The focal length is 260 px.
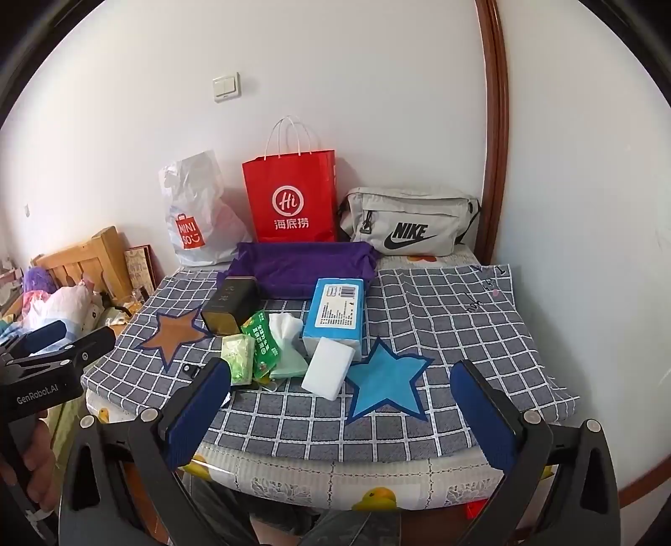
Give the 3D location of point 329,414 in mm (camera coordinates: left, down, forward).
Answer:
(16, 180, 331)

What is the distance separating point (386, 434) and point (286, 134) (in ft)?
2.487

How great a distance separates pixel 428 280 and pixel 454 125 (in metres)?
0.483

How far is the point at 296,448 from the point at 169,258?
93.6cm

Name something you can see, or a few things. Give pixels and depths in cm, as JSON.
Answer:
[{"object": "white sponge block", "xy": [328, 368], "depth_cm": 34.1}, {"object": "purple cloth tray", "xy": [306, 265], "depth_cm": 65.8}, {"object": "red paper bag", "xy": [294, 198], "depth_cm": 63.7}, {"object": "dark tin", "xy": [231, 305], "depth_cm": 44.4}, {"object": "grey waist bag", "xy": [411, 223], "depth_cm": 63.9}, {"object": "blue tissue pack", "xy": [336, 311], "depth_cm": 42.6}]

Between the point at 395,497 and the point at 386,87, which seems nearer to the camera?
the point at 395,497

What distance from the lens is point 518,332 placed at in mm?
413

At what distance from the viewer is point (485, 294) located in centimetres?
53.0

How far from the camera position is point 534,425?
0.056 meters

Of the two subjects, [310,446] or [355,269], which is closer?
[310,446]

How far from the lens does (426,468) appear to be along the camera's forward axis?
0.829 feet

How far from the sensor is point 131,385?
0.340 m

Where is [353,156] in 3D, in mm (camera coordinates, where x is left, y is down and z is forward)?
(-36, -377, 685)

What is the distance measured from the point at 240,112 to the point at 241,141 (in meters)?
0.095

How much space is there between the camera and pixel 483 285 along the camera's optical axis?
55.6cm

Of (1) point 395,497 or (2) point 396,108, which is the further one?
(2) point 396,108

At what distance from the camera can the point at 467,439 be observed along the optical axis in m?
0.273

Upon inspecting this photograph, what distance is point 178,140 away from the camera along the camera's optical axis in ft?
2.083
